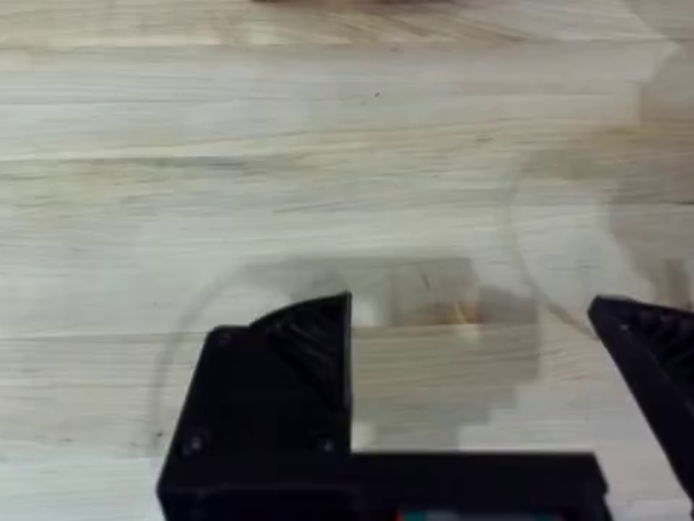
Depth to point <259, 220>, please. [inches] 16
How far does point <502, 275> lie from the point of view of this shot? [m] 0.41
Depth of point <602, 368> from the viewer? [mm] 398
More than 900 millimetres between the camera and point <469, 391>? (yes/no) no
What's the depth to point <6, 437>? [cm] 39
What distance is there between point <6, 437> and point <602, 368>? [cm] 45
